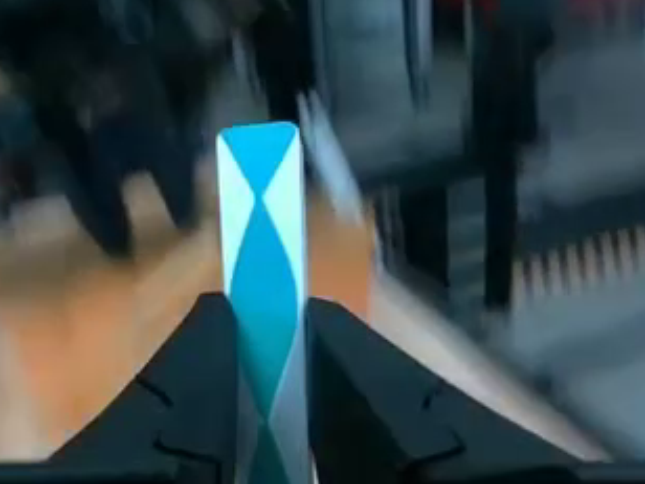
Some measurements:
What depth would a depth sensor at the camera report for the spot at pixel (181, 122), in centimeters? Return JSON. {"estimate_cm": 29}
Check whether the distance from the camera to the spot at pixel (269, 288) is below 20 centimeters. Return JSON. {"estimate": true}
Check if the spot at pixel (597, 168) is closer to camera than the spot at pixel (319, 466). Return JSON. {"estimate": false}
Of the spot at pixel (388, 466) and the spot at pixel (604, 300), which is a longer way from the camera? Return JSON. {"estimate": "spot at pixel (604, 300)"}
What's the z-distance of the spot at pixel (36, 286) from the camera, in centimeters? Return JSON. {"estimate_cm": 51}
